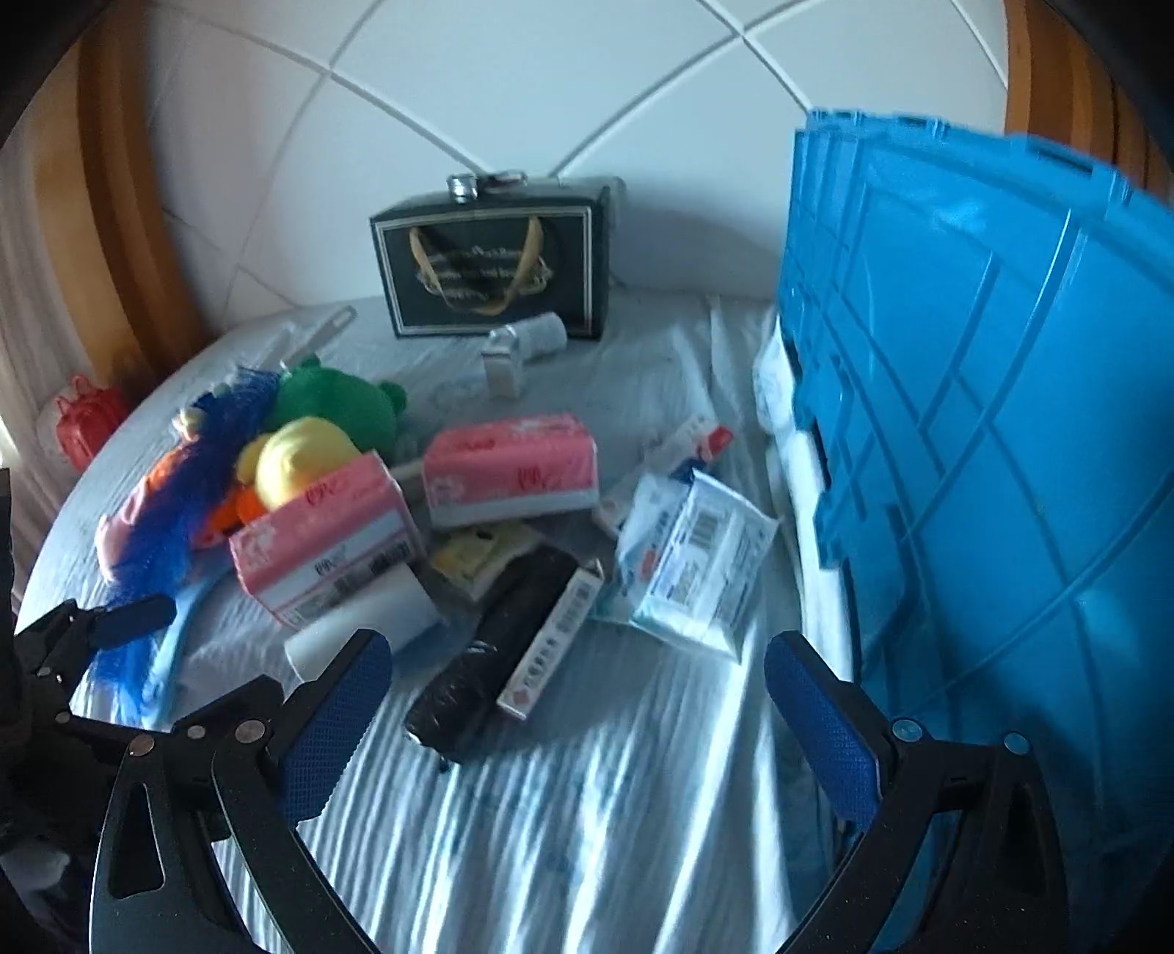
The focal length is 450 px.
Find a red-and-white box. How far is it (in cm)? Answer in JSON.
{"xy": [307, 555], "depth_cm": 22.2}
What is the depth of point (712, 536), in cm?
27.4
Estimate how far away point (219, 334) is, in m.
0.71
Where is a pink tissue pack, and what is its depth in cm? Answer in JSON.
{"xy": [495, 472], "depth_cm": 28.6}
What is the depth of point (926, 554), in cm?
11.6
